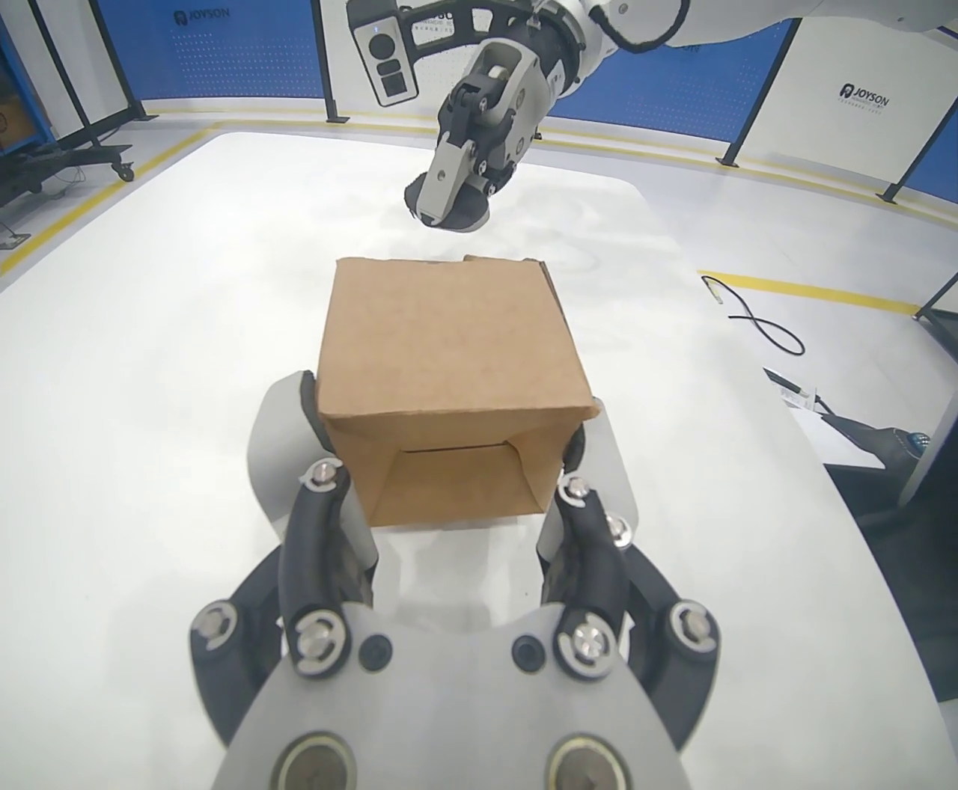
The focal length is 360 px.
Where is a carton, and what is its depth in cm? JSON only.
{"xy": [450, 360], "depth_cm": 10.4}
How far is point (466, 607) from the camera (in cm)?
14.8
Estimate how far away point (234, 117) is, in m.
2.502
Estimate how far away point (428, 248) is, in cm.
32.7
